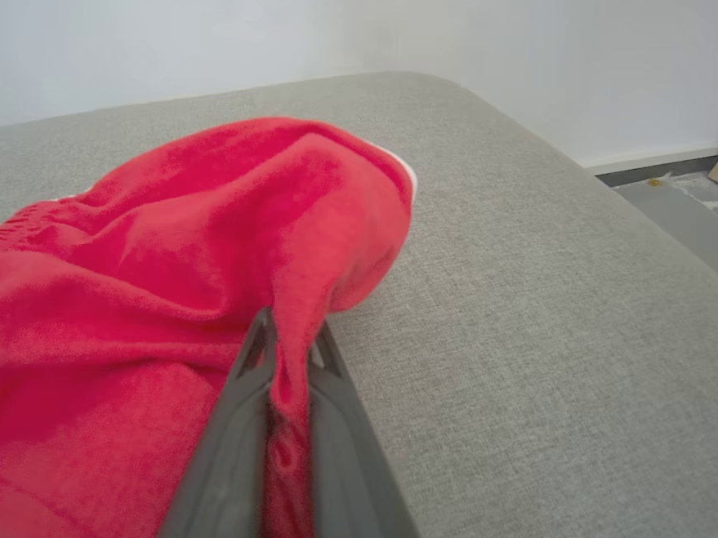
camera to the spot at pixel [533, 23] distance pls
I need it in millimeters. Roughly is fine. 636mm.
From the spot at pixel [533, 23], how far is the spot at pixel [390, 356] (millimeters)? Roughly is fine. 649mm.
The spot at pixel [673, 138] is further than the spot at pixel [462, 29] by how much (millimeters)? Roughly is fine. 302mm.
